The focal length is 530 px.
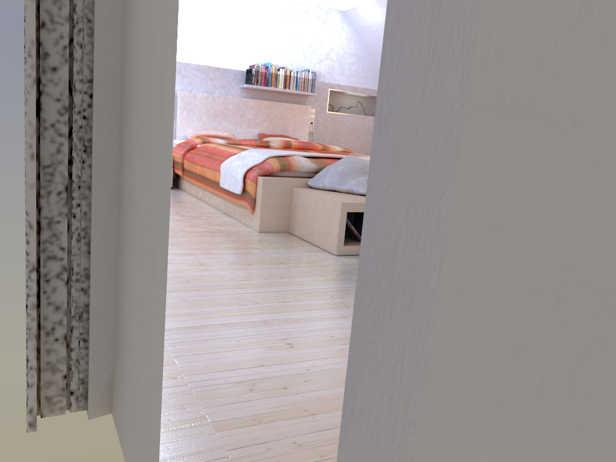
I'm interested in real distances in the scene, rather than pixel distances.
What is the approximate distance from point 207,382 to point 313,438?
1.17ft

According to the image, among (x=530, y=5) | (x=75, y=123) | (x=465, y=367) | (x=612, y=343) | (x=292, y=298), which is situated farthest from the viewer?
(x=292, y=298)

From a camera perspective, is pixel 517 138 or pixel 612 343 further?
pixel 612 343

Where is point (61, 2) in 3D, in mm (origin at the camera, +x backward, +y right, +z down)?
(-1038, -481, -446)

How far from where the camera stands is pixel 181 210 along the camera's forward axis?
404 cm

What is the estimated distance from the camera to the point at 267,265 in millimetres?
2659

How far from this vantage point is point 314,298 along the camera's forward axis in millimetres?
2205

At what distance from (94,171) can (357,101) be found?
661 centimetres

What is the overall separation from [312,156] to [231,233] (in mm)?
870

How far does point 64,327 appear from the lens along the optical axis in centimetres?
116

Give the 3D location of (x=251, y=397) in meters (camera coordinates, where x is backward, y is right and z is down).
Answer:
(-1.35, -0.14, 0.42)

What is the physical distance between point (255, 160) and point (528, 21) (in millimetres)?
3014

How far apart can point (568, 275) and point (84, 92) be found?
98 cm

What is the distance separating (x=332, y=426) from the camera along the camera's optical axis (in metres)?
1.25

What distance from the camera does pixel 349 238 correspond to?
10.7ft

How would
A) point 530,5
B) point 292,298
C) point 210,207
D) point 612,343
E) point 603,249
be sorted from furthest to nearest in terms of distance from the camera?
point 210,207, point 292,298, point 612,343, point 603,249, point 530,5

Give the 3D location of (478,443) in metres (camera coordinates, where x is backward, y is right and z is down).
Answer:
(-0.86, 0.28, 0.34)

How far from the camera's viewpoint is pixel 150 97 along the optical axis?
822 millimetres

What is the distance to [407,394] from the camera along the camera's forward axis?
2.71 ft

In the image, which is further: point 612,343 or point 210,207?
point 210,207

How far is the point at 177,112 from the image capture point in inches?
236

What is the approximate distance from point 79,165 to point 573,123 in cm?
93

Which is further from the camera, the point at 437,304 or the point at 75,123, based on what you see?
the point at 75,123
